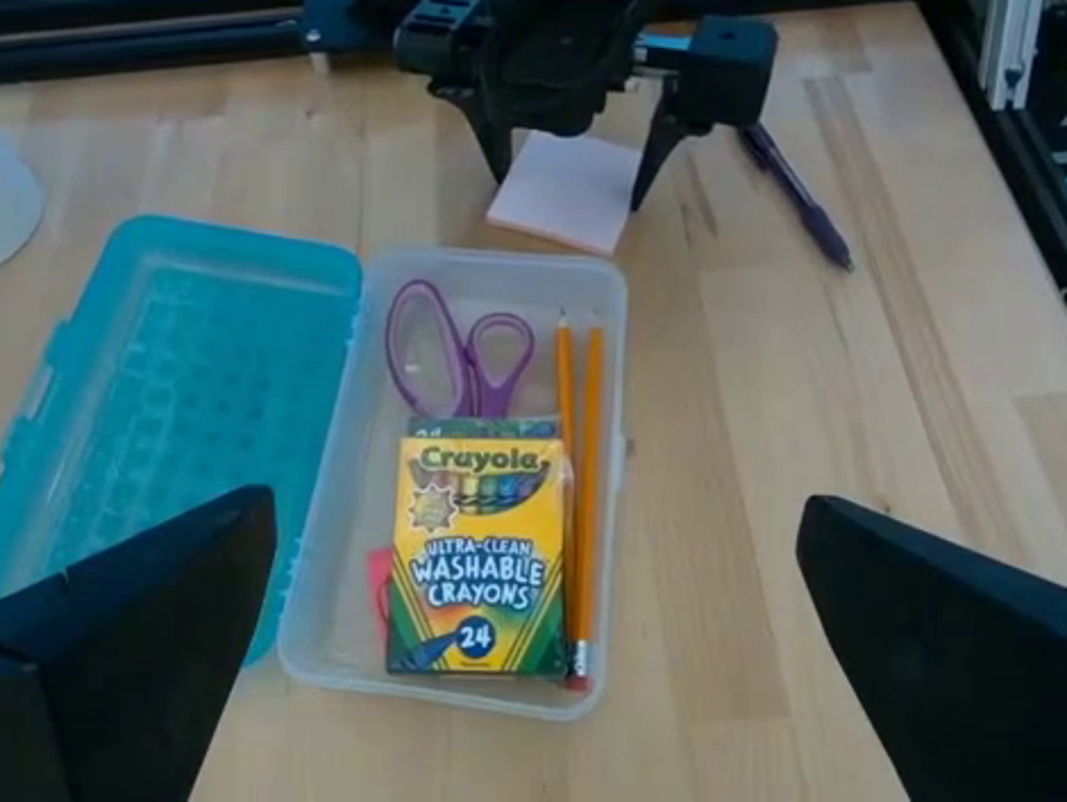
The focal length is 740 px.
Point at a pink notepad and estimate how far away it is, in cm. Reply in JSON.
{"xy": [564, 198], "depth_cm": 42.8}
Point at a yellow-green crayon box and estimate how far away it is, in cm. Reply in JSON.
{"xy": [477, 619], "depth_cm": 28.8}
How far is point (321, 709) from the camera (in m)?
0.31
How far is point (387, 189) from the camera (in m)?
0.45
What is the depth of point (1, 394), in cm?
39.8
